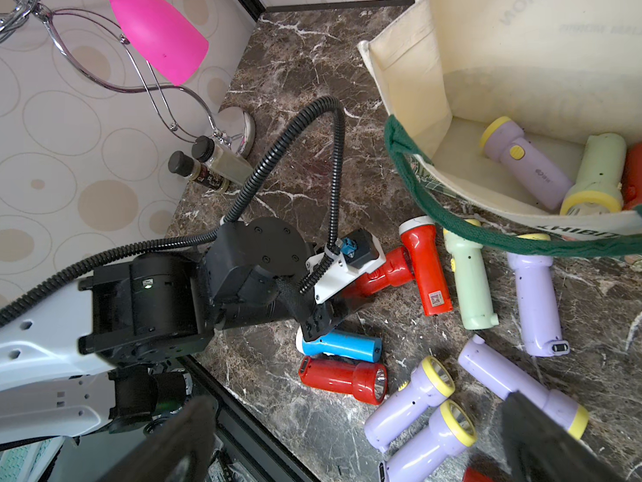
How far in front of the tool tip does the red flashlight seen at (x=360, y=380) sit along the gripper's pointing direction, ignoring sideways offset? Roughly 19.5 centimeters
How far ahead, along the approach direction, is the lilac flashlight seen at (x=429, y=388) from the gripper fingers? Roughly 16.5 centimeters
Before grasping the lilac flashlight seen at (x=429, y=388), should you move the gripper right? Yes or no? Yes
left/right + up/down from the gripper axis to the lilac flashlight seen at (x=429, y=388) 8.0 centimeters to the right, then 19.4 centimeters down
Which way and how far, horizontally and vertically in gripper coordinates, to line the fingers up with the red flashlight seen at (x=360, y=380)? 0.2 centimeters to the right, then 22.0 centimeters down
